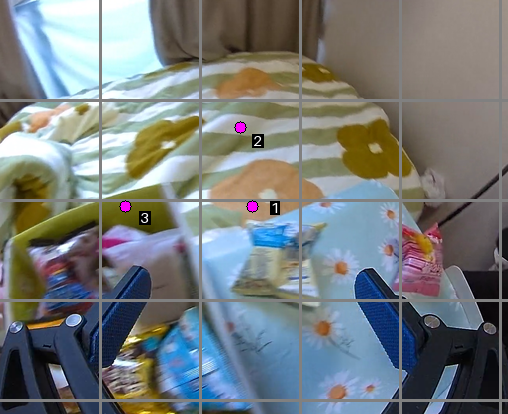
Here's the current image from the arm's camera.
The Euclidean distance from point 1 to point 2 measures 10.3 inches.
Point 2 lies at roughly 26.8 inches from the camera.
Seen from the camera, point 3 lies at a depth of 9.9 inches.
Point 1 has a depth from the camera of 22.1 inches.
